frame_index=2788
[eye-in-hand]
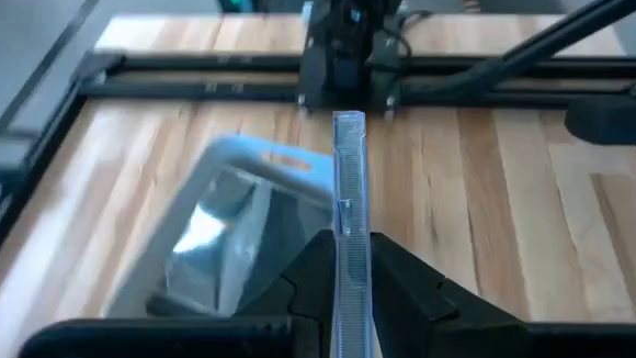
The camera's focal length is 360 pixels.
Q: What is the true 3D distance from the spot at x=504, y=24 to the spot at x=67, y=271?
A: 0.655 m
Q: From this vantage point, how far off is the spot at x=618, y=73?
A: 0.458 m
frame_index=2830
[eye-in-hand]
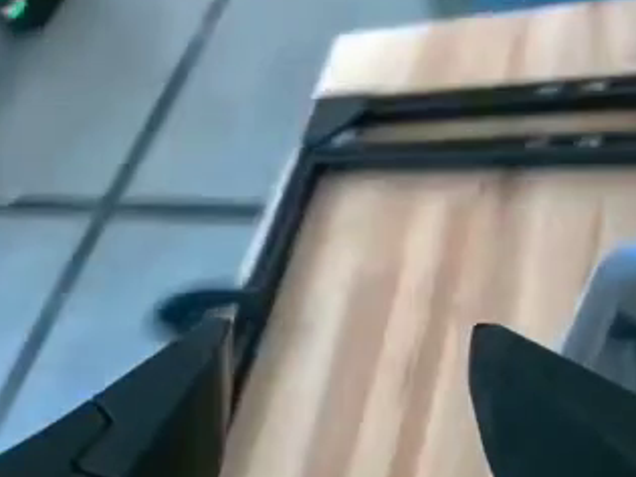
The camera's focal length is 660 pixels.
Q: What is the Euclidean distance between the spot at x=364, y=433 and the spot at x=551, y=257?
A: 0.183 m
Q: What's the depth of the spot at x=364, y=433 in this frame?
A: 0.455 m
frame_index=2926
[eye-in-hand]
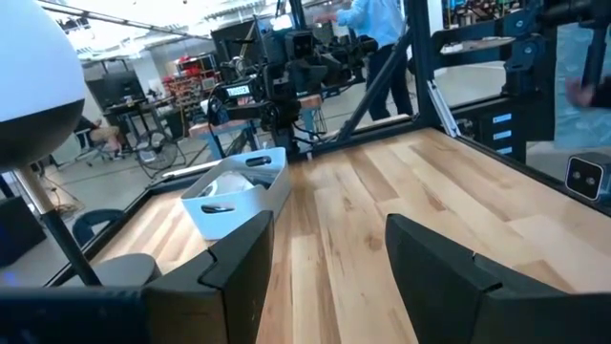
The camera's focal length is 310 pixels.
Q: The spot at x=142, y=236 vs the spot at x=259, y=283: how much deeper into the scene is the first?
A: 0.542 m
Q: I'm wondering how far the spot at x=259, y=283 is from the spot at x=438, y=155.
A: 0.636 m
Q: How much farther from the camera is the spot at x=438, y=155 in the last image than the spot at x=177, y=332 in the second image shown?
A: 0.107 m
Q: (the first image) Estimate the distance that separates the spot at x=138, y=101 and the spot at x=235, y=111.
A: 0.151 m
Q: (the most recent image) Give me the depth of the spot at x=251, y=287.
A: 0.079 m
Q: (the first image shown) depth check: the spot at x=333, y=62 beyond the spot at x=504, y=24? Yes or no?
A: no
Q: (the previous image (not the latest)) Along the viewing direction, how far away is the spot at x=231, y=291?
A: 0.528 m
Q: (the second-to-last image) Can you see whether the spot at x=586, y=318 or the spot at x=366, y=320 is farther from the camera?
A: the spot at x=366, y=320
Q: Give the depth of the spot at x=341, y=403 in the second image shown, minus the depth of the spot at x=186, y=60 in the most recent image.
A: -3.633 m
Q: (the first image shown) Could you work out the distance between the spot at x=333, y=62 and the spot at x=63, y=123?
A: 0.377 m
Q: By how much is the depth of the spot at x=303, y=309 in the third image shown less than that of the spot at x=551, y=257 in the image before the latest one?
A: 0.129 m
